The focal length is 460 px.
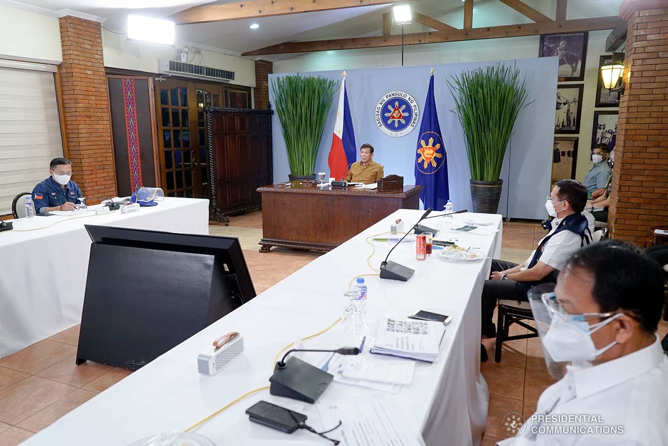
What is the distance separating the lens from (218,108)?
7.16 metres

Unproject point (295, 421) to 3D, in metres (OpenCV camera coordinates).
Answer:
(-0.10, 0.51, 1.19)

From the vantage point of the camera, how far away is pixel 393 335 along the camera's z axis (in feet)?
5.44

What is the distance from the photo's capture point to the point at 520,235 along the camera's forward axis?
634 centimetres

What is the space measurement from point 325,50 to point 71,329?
720 centimetres

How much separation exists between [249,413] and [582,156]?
8836mm

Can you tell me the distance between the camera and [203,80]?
7965 millimetres

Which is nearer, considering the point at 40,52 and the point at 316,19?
the point at 40,52

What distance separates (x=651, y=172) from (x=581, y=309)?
14.4 feet

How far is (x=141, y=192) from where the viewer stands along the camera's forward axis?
179 inches

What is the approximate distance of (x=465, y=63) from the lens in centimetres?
692

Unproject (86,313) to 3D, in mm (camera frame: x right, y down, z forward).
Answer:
(-1484, 541, 2770)

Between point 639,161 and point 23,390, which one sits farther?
point 639,161

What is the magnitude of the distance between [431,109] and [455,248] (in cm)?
447

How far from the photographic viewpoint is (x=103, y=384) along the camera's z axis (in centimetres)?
267

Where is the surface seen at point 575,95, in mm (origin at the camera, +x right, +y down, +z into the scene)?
(4313, -2283, 8250)

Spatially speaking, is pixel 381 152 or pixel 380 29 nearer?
pixel 381 152

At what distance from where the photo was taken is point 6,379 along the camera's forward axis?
2732 mm

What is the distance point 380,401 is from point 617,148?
15.5 feet

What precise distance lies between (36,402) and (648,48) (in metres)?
5.59

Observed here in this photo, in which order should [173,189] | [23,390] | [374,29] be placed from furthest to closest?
[374,29] → [173,189] → [23,390]

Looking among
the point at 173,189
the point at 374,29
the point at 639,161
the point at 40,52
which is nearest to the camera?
the point at 639,161

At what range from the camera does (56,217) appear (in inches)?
155
